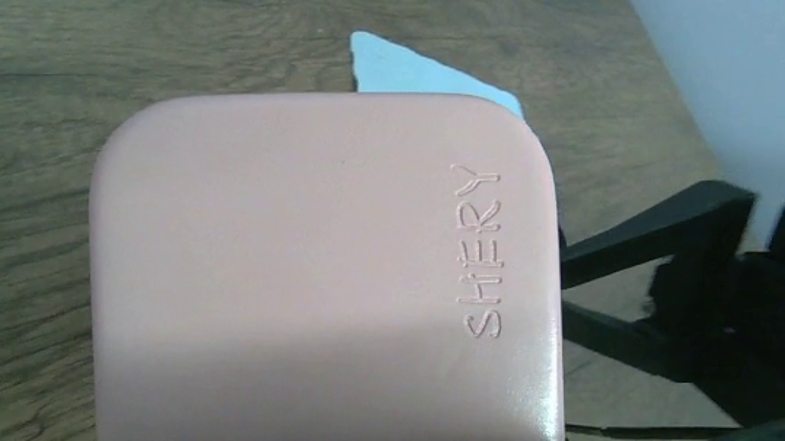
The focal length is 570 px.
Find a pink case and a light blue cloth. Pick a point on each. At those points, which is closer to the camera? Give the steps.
Pink case: pixel (325, 269), depth ≈ 7.8 cm
Light blue cloth: pixel (386, 66), depth ≈ 31.7 cm
Comparison: 7.8 < 31.7
Closer: pink case
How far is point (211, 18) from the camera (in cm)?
26.2
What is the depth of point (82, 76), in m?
0.218
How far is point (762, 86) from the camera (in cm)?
53.2
